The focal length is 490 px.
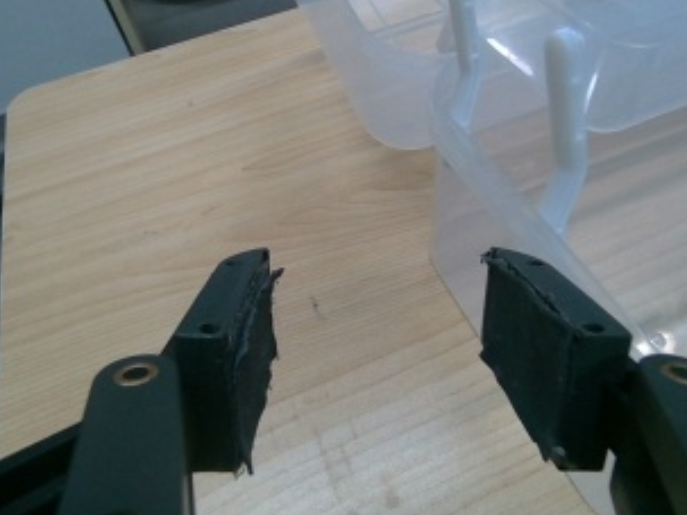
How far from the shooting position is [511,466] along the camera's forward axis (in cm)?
21.0

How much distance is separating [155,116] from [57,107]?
0.292 ft

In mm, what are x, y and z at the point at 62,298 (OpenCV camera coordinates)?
(-163, 24, 279)

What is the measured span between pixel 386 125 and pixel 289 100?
0.107 meters

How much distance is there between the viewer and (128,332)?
263 millimetres

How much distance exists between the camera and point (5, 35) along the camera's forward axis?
1156 mm

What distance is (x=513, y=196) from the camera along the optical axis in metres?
0.164

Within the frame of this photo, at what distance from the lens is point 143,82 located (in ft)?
1.300

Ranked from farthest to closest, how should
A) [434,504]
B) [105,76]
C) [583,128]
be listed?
[105,76]
[434,504]
[583,128]

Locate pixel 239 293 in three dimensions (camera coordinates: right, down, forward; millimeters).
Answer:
(-18, 6, 84)

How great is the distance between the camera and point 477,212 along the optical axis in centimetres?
20.8

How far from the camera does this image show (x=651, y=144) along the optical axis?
31.2 centimetres

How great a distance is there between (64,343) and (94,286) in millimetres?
37

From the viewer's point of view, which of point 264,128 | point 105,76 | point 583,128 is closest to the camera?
point 583,128

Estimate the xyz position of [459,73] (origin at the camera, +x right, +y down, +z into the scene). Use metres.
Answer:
(0.044, -0.071, 0.191)

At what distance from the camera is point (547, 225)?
153 mm

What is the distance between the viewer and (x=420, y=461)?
21.4 centimetres

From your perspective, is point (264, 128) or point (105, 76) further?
point (105, 76)

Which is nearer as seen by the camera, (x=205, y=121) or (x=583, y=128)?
(x=583, y=128)

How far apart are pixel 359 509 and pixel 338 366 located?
6.5 cm

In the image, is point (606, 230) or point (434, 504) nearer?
point (434, 504)

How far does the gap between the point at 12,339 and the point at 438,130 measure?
9.87 inches

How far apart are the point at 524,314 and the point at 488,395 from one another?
0.154 metres
